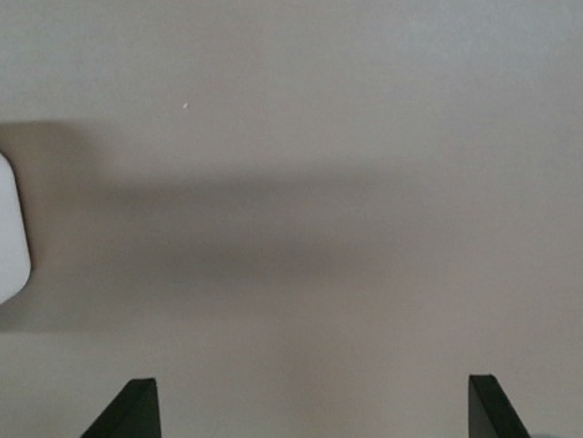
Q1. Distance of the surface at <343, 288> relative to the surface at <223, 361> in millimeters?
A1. Approx. 187 millimetres.

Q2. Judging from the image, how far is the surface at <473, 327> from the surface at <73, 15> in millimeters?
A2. Approx. 589 millimetres.

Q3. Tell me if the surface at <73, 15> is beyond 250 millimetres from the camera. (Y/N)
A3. Y.

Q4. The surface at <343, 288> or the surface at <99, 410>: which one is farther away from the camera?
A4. The surface at <99, 410>.

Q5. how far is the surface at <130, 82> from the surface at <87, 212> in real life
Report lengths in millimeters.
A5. Approx. 171 millimetres.

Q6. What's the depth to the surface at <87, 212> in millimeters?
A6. Approx. 673 millimetres.

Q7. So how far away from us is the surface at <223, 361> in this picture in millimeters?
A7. Approx. 690 millimetres.

